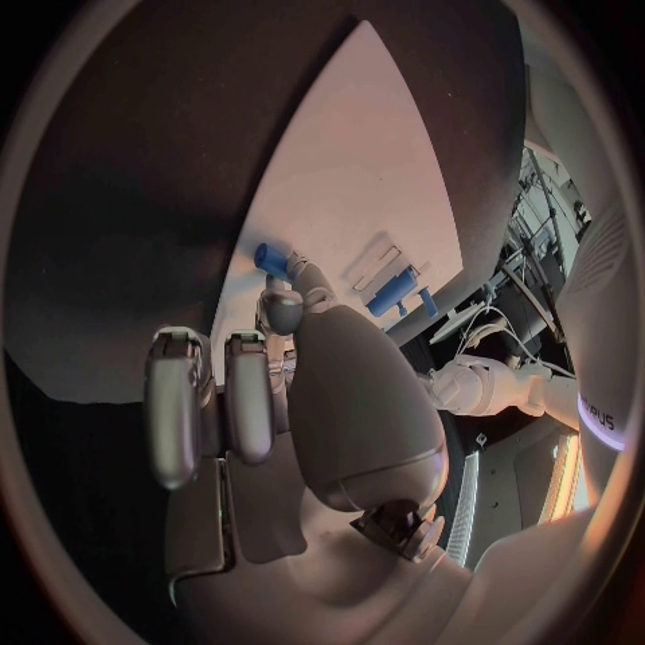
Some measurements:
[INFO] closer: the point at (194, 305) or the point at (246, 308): point at (194, 305)
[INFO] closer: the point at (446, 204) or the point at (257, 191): point at (257, 191)
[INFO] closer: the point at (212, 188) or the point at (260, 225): point at (212, 188)
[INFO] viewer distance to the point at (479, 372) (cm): 29.6
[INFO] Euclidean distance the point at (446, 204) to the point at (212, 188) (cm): 20.0
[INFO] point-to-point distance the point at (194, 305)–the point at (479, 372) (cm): 49.6
